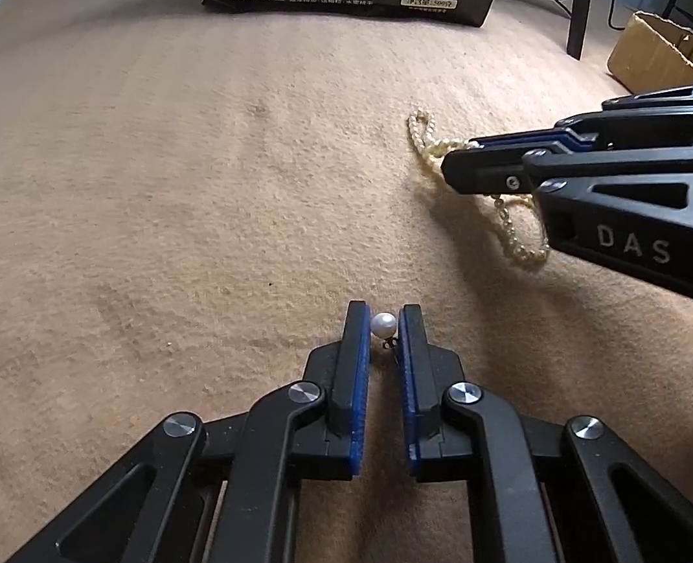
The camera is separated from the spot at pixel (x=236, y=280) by 5 inches.
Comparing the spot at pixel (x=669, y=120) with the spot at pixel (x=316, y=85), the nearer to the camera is the spot at pixel (x=669, y=120).
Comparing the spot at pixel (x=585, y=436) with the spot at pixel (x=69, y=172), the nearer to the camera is the spot at pixel (x=585, y=436).
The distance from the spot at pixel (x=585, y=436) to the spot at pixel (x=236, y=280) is 5 inches.
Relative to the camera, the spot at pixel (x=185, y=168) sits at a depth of 6 inches.
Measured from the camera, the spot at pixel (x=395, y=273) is 6 inches away.
